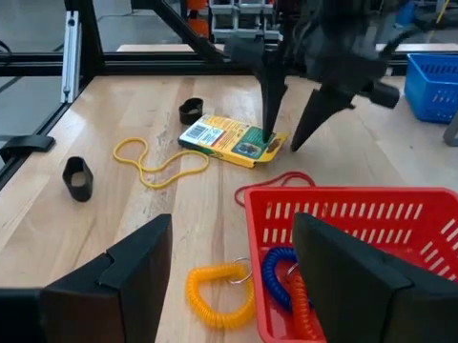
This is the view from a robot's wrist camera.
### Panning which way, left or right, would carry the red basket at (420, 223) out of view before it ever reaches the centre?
left

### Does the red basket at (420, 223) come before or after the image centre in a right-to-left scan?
before

